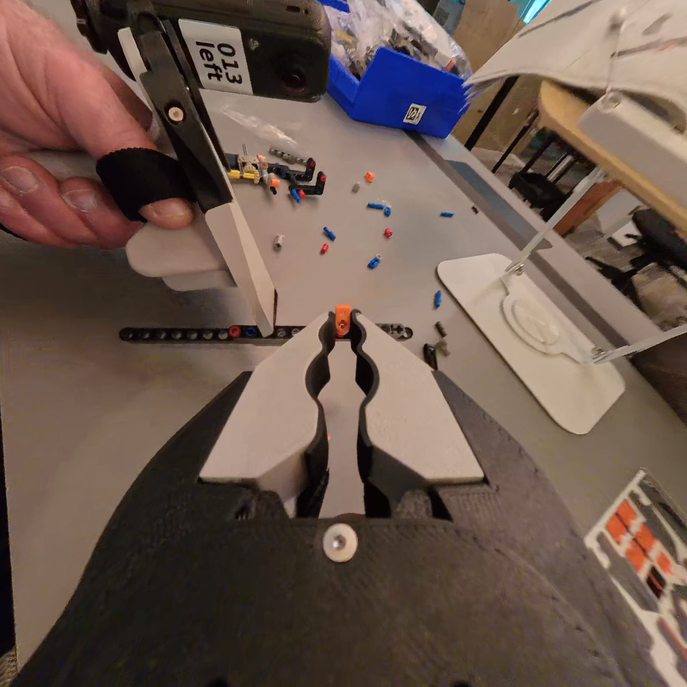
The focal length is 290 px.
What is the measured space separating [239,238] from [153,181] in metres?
0.041

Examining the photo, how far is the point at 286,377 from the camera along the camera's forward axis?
9.1 centimetres

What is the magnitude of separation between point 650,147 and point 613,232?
3.940m

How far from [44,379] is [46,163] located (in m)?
0.106

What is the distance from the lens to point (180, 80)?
0.388 feet

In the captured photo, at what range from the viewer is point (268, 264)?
253 mm

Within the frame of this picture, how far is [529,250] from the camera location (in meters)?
0.335

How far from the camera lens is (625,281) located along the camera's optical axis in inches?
80.10

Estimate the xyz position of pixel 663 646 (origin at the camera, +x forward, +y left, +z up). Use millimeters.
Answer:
(188, -208, -197)

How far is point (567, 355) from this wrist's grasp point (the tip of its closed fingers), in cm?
31.3

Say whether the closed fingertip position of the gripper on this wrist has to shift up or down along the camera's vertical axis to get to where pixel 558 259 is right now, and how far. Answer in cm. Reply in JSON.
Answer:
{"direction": "up", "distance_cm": 12.8}

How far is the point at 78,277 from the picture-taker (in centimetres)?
18.7

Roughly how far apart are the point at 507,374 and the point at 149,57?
32.8 centimetres

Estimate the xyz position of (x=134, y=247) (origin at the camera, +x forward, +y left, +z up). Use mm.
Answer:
(137, 99, 46)

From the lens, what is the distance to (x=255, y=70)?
16.9 centimetres

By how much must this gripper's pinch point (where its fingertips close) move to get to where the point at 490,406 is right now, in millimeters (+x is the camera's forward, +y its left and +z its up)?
(99, -127, -70)

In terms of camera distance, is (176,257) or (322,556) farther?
(176,257)

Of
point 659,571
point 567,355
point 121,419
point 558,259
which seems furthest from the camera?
point 558,259

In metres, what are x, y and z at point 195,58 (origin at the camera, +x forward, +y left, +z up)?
(0.163, 0.084, 0.161)

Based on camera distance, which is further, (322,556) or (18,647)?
(18,647)

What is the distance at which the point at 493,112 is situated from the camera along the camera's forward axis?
1.512 meters

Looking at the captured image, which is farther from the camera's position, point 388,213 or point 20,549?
point 388,213

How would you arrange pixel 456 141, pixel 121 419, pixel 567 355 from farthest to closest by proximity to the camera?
1. pixel 456 141
2. pixel 567 355
3. pixel 121 419

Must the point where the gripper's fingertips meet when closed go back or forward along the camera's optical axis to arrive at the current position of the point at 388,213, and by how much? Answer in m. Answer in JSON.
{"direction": "forward", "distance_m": 0.214}

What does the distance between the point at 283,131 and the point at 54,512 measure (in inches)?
18.04

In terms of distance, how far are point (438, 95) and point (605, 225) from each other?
3.804 meters

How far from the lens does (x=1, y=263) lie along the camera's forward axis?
0.572 ft
